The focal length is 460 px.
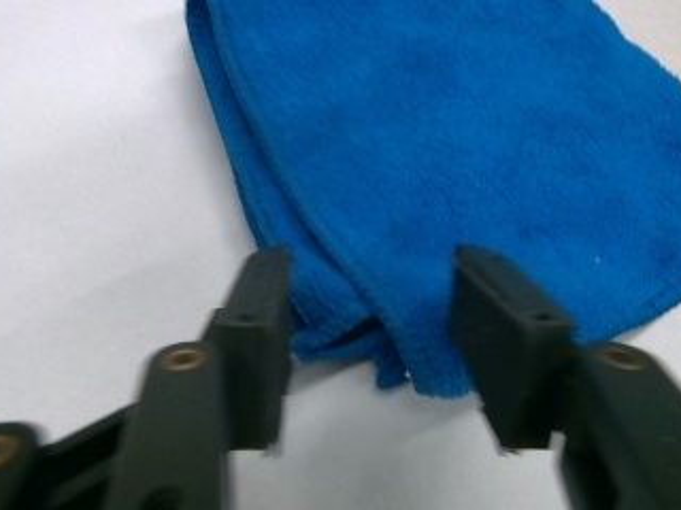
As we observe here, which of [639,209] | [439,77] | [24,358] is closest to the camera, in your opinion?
[24,358]

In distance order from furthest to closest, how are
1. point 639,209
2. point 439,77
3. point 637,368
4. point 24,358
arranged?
point 439,77 > point 639,209 > point 24,358 > point 637,368

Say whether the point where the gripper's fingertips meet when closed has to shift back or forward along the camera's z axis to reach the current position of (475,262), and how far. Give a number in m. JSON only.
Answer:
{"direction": "back", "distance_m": 0.022}

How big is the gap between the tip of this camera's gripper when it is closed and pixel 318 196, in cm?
3.4

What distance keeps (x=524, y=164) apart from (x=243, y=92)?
95mm

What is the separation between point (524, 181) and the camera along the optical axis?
0.151 m

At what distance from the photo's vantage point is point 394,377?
13.6 cm

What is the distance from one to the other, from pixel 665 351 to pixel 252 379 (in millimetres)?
144

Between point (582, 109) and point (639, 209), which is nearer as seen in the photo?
point (639, 209)

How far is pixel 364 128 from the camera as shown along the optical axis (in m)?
0.153

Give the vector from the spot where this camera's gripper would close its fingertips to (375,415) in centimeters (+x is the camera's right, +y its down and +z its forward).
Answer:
(0.5, 3.8, 1.9)

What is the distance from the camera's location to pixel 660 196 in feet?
0.496

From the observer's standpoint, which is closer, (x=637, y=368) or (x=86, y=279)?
(x=637, y=368)

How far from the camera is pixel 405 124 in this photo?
15.7 cm

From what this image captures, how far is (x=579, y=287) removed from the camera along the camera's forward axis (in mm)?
126

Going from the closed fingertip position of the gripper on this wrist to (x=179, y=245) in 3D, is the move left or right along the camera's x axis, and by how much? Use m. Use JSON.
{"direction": "left", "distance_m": 0.057}

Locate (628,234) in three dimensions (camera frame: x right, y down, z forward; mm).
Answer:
(87, -6, 142)

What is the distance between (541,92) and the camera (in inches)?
6.75

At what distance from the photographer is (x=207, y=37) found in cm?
16.9

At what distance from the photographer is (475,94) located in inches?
6.60

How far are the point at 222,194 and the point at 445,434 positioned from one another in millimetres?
103

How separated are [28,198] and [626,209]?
19.1 cm

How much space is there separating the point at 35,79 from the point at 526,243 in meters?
0.180

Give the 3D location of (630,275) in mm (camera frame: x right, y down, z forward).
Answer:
(82, 6, 133)

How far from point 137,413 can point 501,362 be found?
56 mm

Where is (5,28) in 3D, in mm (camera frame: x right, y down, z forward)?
(-130, -88, 172)

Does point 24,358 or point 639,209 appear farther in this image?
point 639,209
